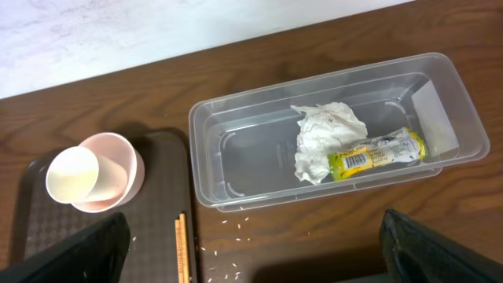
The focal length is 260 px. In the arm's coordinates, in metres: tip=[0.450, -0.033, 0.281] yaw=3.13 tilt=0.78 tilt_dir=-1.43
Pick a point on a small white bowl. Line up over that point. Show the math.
Small white bowl: pixel (108, 145)
Spot straight below the gripper: (280, 230)
Gap right in the picture ≈ -0.262 m
Gap up in the picture ≈ 0.125 m
Picture right, in the arm's axes = (cos(yaw), sin(yaw)) = (cos(3.13), sin(3.13)) = (-1.000, 0.012)
Picture up, in the arm's axes = (-sin(yaw), cos(yaw)) = (-0.012, -1.000)
Move = gap right × picture right + gap up × picture up = -0.262 × (-1.000, 0.012) + 0.125 × (-0.012, -1.000) = (0.261, -0.128) m
Goal = tip + move = (0.450, -0.033) + (0.261, -0.128) = (0.711, -0.161) m
Length of the move = √(0.261² + (-0.128)²) = 0.291 m
Lined up already (within 0.02 m)? 0.291 ≥ 0.02, so no
